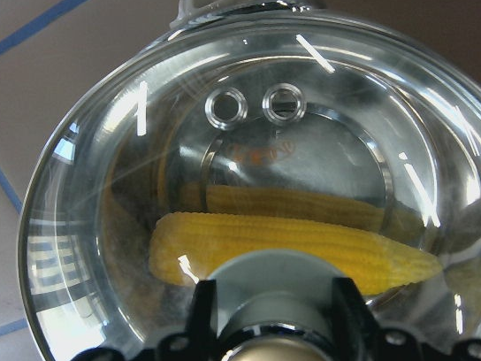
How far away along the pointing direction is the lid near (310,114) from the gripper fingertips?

10.6 cm

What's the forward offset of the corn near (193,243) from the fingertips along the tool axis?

10.3 cm

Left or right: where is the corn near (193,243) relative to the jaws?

left

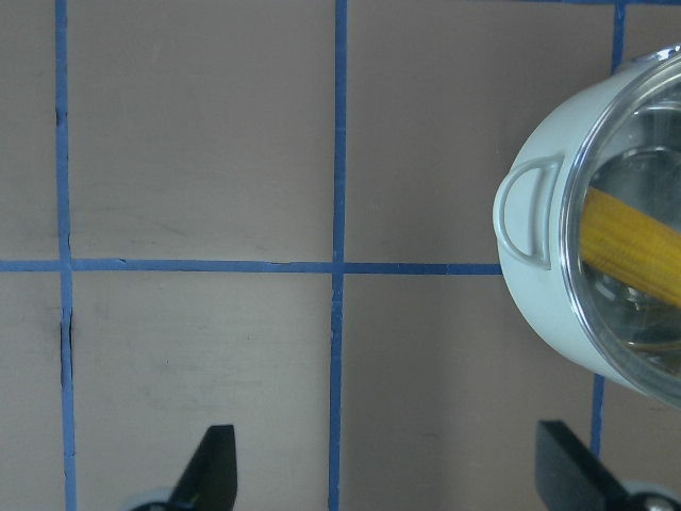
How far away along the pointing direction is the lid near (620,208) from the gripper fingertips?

20.9 cm

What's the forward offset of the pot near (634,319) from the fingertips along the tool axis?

23.6 cm

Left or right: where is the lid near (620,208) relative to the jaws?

right

